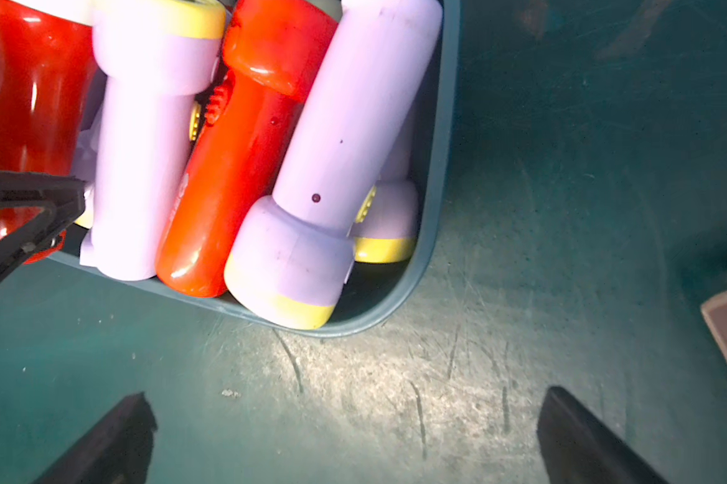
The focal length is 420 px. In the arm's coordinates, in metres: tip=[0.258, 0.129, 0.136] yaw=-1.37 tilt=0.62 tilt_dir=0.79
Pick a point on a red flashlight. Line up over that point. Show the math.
Red flashlight: pixel (280, 32)
Spot straight below the gripper: (433, 309)
Gap right in the picture ≈ -0.049 m
Gap up in the picture ≈ 0.113 m
Picture right, in the arm's axes = (cos(yaw), sin(yaw)) = (cos(-1.37), sin(-1.37)) = (0.199, -0.980)
Picture up, in the arm's axes = (-sin(yaw), cos(yaw)) = (0.980, 0.199)
Move = gap right * picture right + gap up * picture up = -0.049 * (0.199, -0.980) + 0.113 * (0.980, 0.199) = (0.101, 0.071) m
Target = tip + move = (0.258, 0.129) + (0.101, 0.071) = (0.359, 0.200) m
Distance to move = sqrt(0.101^2 + 0.071^2) = 0.123 m
Lined up before moving (within 0.02 m)? 0.123 >= 0.02, so no
